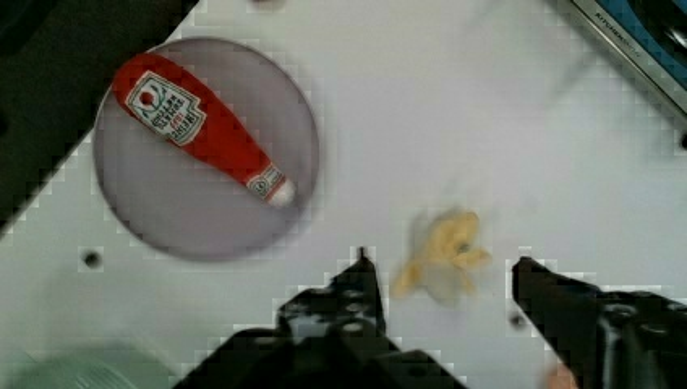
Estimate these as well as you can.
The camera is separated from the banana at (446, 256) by fifty-eight centimetres.
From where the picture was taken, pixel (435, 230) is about fifty-seven centimetres away.
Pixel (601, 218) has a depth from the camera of fifty-eight centimetres.
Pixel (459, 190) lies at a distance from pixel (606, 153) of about eighteen centimetres.
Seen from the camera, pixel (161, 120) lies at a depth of fifty-one centimetres.
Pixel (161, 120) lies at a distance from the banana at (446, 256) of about thirty-four centimetres.
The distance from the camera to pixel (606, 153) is fifty-nine centimetres.
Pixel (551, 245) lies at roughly fifty-eight centimetres from the camera.
